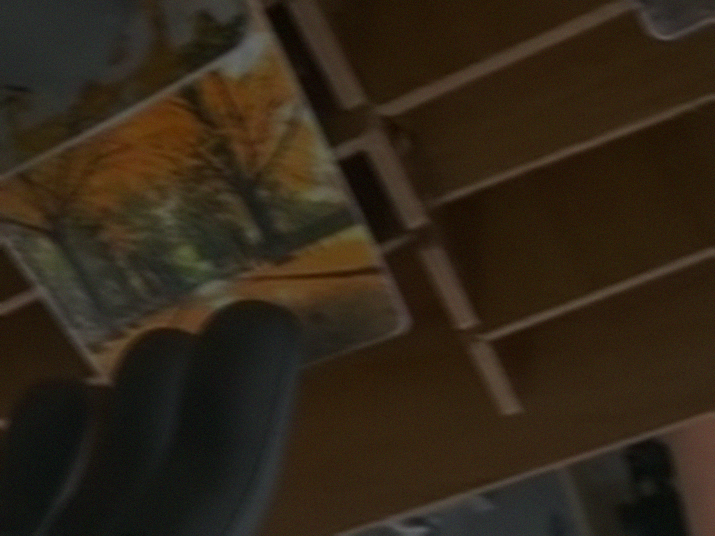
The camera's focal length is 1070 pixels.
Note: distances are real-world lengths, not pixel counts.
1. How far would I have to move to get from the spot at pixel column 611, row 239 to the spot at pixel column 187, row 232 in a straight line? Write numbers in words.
Eight centimetres
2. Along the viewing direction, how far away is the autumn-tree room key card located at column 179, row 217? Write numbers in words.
Seventeen centimetres
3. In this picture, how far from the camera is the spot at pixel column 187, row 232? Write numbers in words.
Seventeen centimetres
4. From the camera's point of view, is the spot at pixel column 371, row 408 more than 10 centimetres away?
Yes
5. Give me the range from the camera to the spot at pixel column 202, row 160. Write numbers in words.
Seventeen centimetres
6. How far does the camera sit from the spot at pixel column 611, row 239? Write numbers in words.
Twenty-one centimetres
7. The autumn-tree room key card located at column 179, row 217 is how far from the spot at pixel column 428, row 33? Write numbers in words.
Five centimetres
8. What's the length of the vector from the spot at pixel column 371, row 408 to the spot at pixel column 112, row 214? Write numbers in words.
Nine centimetres
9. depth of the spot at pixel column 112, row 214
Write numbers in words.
Seventeen centimetres
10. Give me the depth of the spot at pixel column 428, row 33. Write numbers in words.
Eighteen centimetres
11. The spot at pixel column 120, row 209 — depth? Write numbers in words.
Seventeen centimetres
